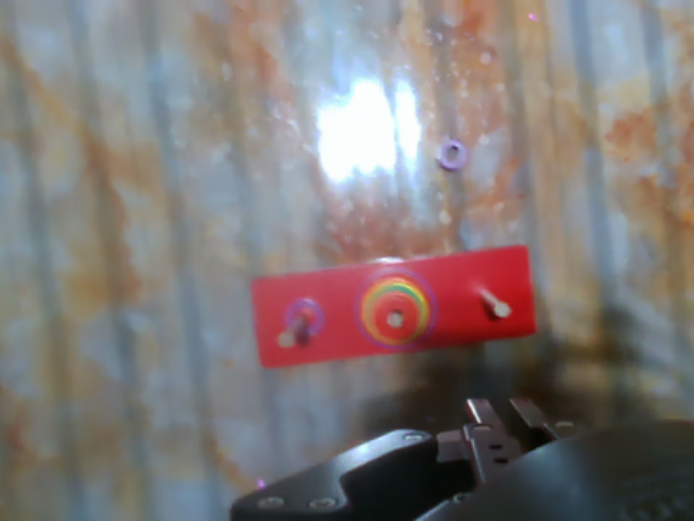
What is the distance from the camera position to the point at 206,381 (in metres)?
0.44

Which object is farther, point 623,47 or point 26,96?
point 26,96

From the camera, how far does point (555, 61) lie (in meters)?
0.41

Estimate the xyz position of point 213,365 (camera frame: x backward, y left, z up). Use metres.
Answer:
(-0.437, 0.088, -0.069)

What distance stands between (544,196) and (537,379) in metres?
0.12

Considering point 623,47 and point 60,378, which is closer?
point 623,47

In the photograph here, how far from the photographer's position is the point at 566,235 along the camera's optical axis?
41.7cm

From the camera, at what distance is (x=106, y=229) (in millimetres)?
437

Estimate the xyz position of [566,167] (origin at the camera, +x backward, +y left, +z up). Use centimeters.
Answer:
(-41.4, -14.1, 6.0)

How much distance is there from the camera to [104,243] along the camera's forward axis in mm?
438

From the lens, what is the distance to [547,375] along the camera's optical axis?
0.42 metres

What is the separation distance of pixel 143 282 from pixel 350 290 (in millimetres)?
135

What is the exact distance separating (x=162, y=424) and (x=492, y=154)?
27.9 cm

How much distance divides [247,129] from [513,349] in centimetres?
22.5

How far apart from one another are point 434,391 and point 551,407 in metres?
0.08

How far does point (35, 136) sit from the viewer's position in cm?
43.7

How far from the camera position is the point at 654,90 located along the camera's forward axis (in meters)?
0.41

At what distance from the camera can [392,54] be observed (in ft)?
1.37

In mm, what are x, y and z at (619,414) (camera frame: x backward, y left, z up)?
(-423, -180, -102)

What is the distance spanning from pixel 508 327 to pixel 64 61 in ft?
1.09
